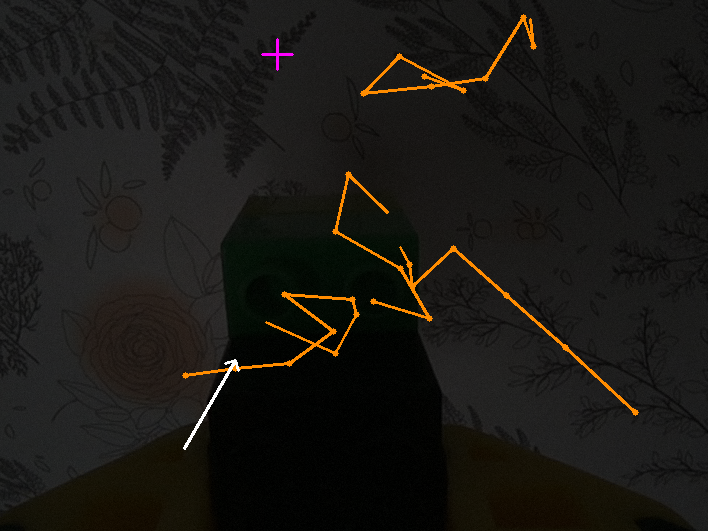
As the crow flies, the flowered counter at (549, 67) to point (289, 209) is 0.092 meters.
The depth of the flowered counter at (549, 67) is 0.156 meters.
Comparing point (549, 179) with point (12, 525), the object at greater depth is point (549, 179).
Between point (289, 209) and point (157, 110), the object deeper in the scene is point (157, 110).
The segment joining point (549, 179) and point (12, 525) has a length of 0.151 meters.
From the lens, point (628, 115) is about 0.162 meters away.
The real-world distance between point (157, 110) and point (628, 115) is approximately 0.133 meters.
